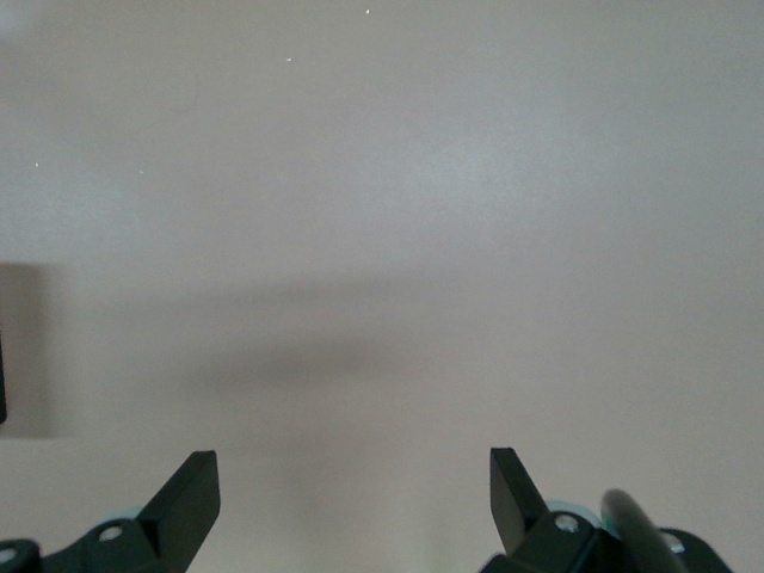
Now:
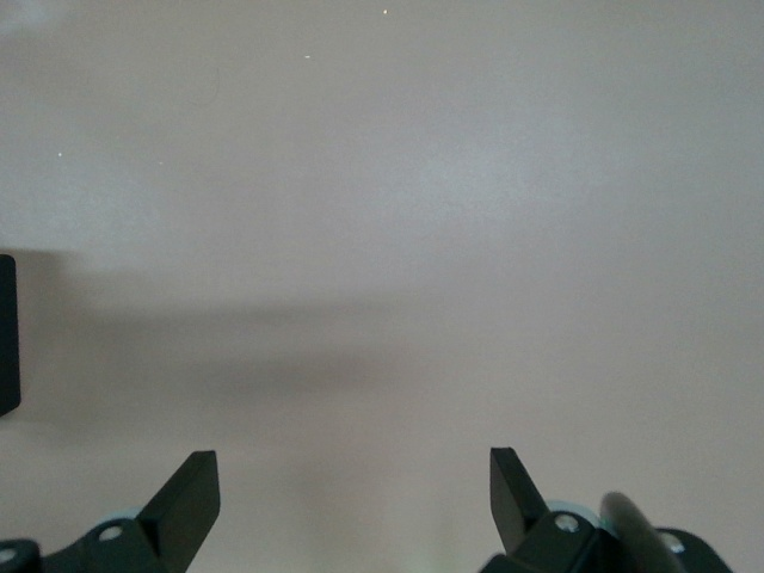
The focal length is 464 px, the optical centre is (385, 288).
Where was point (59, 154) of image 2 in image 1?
[35, 164]
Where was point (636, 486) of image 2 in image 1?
[630, 487]
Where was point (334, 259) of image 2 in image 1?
[322, 266]
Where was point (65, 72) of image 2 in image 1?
[38, 78]
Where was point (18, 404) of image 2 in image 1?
[6, 415]
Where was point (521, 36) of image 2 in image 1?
[507, 34]
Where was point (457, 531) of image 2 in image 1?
[452, 535]
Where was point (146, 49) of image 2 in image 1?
[121, 54]
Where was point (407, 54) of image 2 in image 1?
[391, 54]
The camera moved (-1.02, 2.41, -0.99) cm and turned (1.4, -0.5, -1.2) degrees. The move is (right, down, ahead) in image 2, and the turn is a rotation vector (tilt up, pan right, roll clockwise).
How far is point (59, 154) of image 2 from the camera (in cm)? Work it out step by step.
Same point in image 1: (35, 164)
Lens distortion: small
With the camera's turn undone = (35, 164) rotated by (-1.4, 0.5, 1.2) degrees = (46, 170)
Disparity in y = 170 − 154 = 16 px
Pixels from centre = 170 − 288 = -118 px
Depth = (focal length × move down − pixels from centre × move ahead) ÷ disparity = (464 × 2.41 − (-118) × (-0.99)) ÷ 16 = (1118.24 − 116.82) ÷ 16 = 1001.42 ÷ 16 = 62.6 cm
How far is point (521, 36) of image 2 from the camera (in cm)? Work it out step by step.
Same point in image 1: (507, 34)
Lens distortion: small
With the camera's turn undone = (507, 34) rotated by (-1.4, 0.5, 1.2) degrees = (515, 51)
Disparity in y = 51 − 36 = 15 px
Pixels from centre = 51 − 288 = -237 px
Depth = (focal length × move down − pixels from centre × move ahead) ÷ disparity = (464 × 2.41 − (-237) × (-0.99)) ÷ 15 = (1118.24 − 234.63) ÷ 15 = 883.61 ÷ 15 = 58.9 cm
